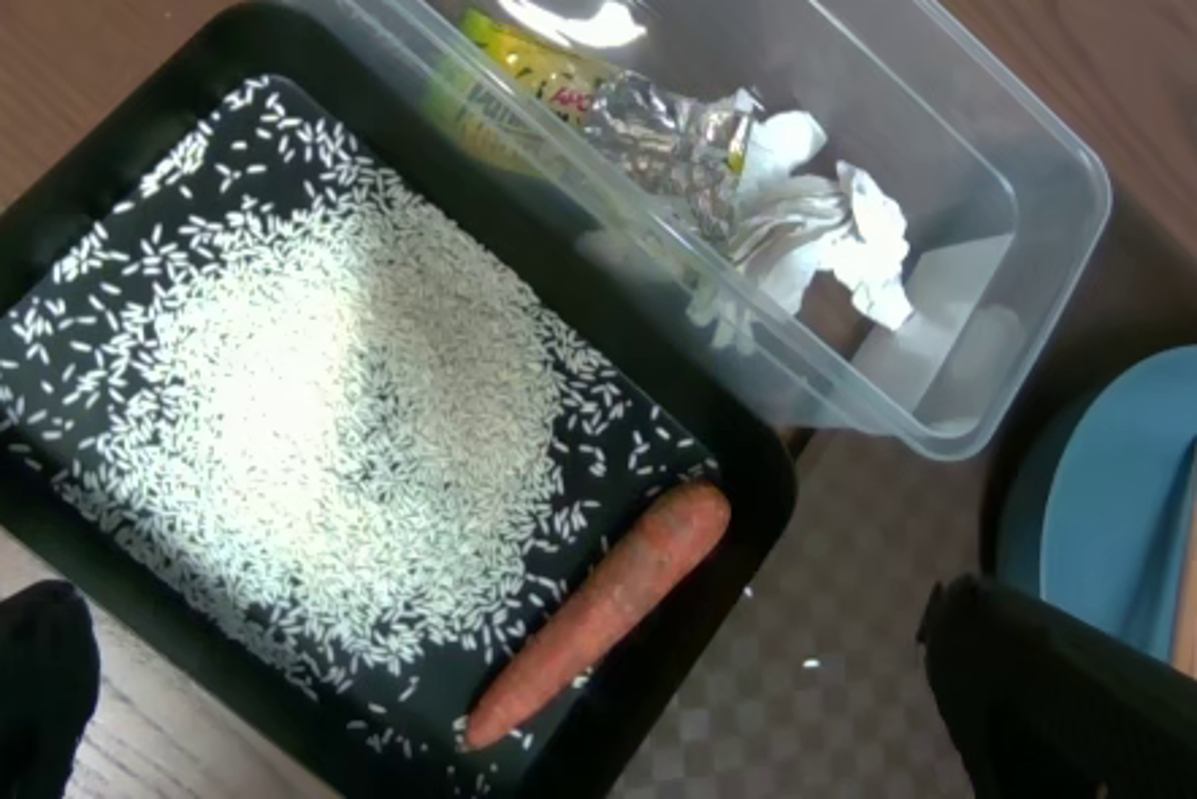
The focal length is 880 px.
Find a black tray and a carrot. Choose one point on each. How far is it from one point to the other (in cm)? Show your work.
Black tray: at (261, 39), depth ≈ 32.0 cm
Carrot: at (664, 545), depth ≈ 32.1 cm
Offset across the image ≈ 23.6 cm
Depth offset = 32.1 - 32.0 = 0.1 cm
Total distance = √(offset across the image² + depth offset²) = √(23.6² + 0.1²) = 23.6 cm
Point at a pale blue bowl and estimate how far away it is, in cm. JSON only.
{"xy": [1098, 505], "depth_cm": 39.6}
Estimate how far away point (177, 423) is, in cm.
30.9
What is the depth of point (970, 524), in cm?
38.4
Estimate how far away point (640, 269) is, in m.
0.312
